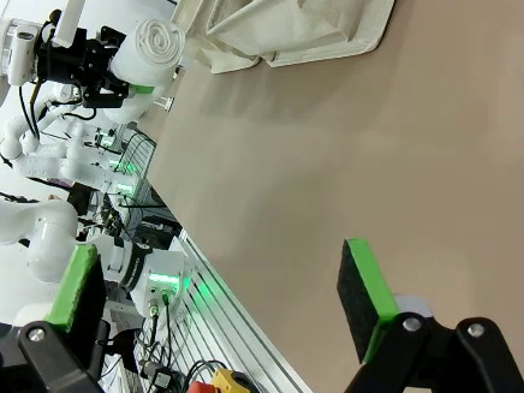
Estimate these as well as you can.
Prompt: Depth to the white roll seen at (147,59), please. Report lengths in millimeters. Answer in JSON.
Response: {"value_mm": 567}

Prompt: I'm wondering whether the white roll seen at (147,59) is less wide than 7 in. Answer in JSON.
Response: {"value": true}

